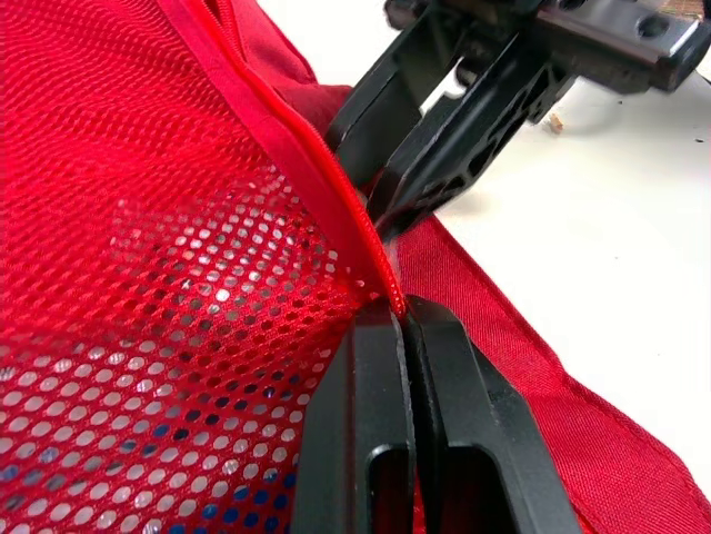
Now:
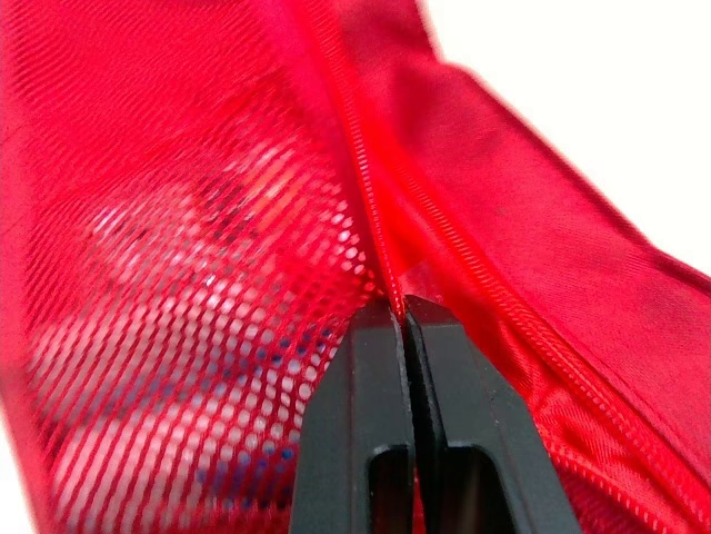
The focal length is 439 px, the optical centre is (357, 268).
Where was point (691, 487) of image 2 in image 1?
out of view
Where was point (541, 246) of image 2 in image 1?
hidden
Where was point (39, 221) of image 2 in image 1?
out of view
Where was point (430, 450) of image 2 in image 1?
on the gripper
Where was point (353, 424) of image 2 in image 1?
on the gripper
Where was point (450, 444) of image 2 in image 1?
on the gripper
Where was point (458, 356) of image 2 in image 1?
on the gripper
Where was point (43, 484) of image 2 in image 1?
out of view
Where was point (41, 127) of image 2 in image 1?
out of view
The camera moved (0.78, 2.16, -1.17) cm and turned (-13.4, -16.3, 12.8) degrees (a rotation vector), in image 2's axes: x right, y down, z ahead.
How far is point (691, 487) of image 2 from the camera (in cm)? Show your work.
Match in image 1: out of view, so can't triangulate
Estimated depth ~ 8.4 cm
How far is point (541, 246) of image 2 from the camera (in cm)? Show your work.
Match in image 1: hidden, so can't triangulate
Estimated depth ~ 11.5 cm
